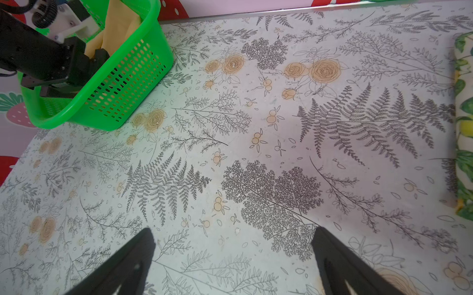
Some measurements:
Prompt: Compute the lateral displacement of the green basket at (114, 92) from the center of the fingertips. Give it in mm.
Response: Close to 203 millimeters left.

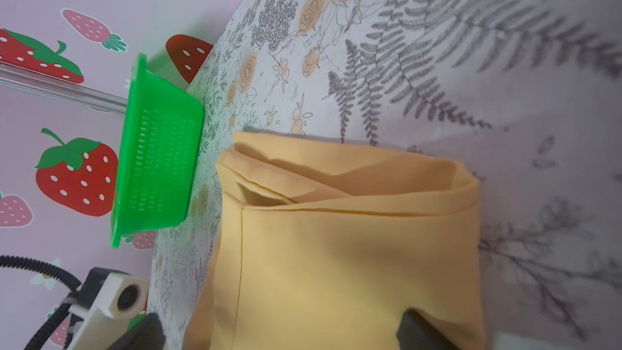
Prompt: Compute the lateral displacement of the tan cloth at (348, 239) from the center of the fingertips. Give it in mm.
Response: Close to 32 millimeters right.

